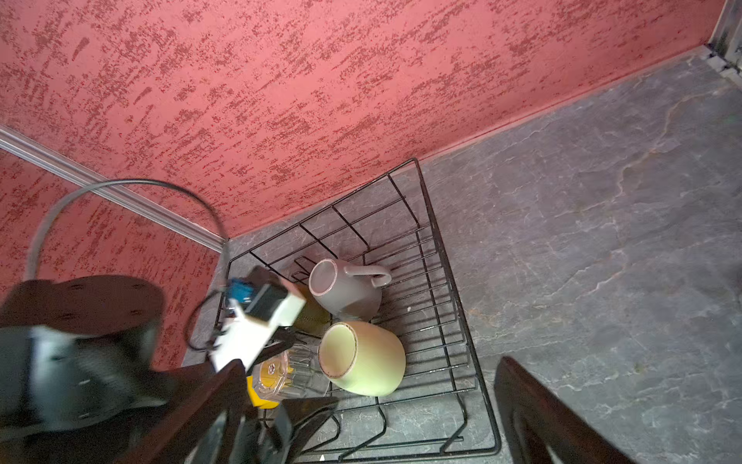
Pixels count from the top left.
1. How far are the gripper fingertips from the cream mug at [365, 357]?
roughly 8.7 inches
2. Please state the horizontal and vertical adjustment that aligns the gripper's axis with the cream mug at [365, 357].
0.1 inches left, then 6.7 inches down
